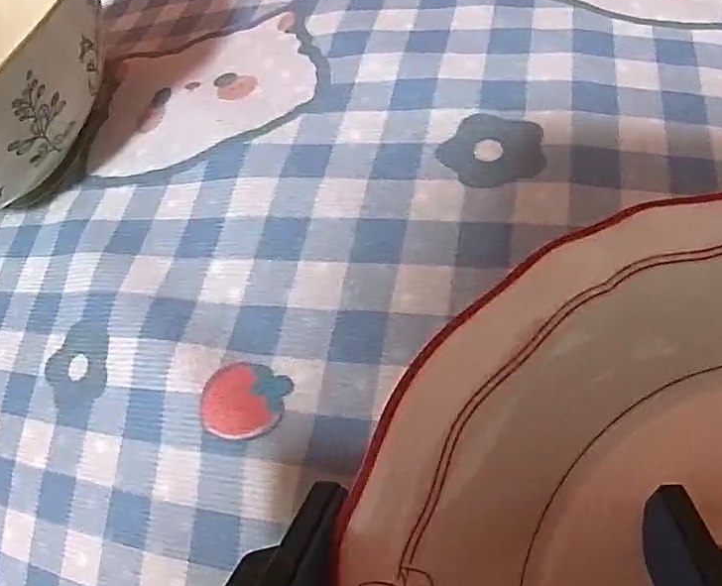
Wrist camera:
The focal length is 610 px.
At what distance from the camera does the spot at (281,563) appear?
Answer:
That's 9.3 cm.
The spot at (700,33) — depth?
Answer:
18.3 cm, roughly.
which is deeper the spot at (137,449) or the spot at (266,205)
Answer:
That's the spot at (266,205).
What's the z-distance of the spot at (465,360) from the camera?
Answer:
About 11.5 cm.
Estimate the camera's range to the spot at (642,40).
Answer:
It's 18.6 cm away.
What's the length of the vector from the spot at (281,563) to the spot at (137,449)?
Answer:
They're about 8.3 cm apart.
From the camera's point of view, is the spot at (197,157) more than 33 cm away? (yes/no)
Answer:
No.
